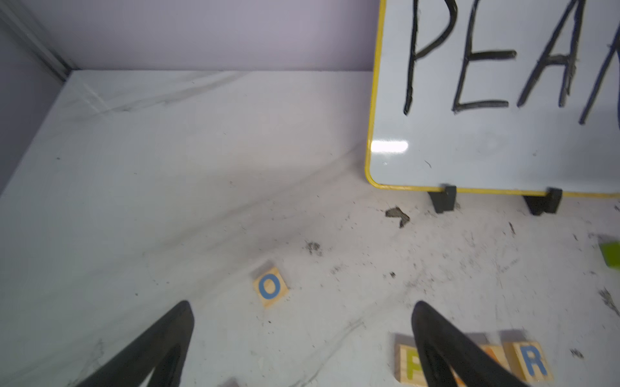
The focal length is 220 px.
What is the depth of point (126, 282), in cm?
24.8
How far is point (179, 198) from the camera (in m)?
0.293
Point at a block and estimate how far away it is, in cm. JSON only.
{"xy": [270, 286], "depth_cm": 23.7}
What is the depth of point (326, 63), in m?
0.418
